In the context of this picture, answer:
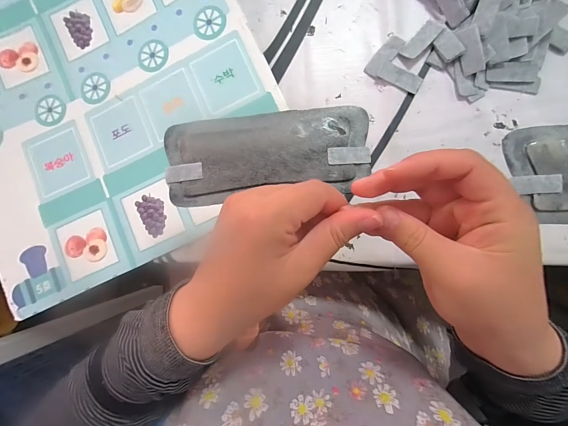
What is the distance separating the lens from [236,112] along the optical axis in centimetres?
31.3

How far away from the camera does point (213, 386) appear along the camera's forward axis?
236 millimetres

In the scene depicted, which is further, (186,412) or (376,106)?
(376,106)

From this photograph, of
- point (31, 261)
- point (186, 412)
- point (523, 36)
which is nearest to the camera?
point (186, 412)

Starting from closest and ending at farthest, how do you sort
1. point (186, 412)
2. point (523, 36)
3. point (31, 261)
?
point (186, 412) → point (523, 36) → point (31, 261)

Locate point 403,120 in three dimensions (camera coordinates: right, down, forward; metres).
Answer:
(0.131, -0.102, 0.301)

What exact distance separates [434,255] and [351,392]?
13.5 cm

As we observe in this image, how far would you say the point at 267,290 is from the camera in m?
0.161

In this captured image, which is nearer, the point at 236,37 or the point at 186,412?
the point at 186,412

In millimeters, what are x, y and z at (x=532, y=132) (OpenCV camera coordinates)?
(257, -84, 285)

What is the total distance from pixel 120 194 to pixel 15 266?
14.8 cm

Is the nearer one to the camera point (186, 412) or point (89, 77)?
point (186, 412)

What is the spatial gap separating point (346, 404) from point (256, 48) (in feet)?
1.187

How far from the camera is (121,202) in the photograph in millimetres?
326

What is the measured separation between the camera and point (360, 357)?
247mm

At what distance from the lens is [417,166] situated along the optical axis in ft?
0.495

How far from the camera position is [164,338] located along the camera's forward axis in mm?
180

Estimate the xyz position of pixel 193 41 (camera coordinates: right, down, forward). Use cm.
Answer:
(-10.7, -20.4, 32.7)

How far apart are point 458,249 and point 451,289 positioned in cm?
2.3

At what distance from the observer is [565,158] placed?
27.4cm

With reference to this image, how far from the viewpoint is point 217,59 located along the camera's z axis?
321mm

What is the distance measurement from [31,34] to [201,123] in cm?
25.9

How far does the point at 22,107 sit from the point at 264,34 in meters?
0.313
